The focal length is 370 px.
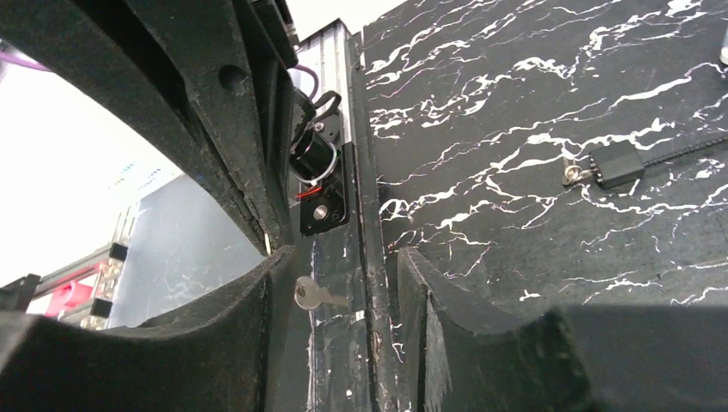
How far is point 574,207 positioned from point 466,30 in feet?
0.979

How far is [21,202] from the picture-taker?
1.141m

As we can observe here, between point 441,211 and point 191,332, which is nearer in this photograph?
point 191,332

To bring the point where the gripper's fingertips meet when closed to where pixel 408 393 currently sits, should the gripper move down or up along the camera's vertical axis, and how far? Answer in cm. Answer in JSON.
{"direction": "down", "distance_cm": 14.5}

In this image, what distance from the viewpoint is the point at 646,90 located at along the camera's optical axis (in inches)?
13.37

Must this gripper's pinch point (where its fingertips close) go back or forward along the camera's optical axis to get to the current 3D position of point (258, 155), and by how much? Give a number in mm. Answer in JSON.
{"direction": "back", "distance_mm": 21}

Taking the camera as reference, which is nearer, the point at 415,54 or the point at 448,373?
the point at 448,373

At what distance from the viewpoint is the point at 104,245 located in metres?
0.732

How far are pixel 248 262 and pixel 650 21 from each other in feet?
1.766

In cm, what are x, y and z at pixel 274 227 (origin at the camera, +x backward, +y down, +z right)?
(-14.7, 0.7, -3.6)

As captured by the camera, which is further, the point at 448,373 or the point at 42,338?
the point at 448,373

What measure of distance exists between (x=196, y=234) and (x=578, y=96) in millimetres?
569

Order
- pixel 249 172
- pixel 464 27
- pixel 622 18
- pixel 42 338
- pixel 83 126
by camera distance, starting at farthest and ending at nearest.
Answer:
pixel 83 126 → pixel 464 27 → pixel 622 18 → pixel 249 172 → pixel 42 338

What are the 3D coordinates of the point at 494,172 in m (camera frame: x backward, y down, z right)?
(-0.384, -0.039, 0.133)

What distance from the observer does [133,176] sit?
0.798 m

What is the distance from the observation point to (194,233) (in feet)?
2.020

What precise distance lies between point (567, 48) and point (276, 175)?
1.291 feet

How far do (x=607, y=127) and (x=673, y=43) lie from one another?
0.103 meters

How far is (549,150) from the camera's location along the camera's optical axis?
1.191ft

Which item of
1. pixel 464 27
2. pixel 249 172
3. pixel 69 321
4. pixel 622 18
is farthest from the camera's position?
pixel 69 321

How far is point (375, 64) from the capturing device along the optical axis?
0.567 meters

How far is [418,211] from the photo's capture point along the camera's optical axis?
41.0 cm

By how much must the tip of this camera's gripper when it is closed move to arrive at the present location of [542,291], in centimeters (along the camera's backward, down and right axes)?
(-16.2, 5.1, 15.7)

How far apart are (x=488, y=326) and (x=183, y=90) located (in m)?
0.109

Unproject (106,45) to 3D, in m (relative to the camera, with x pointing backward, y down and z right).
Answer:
(-0.090, -0.040, -0.064)

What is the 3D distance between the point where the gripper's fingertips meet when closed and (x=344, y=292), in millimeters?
275

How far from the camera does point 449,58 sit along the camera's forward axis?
491 millimetres
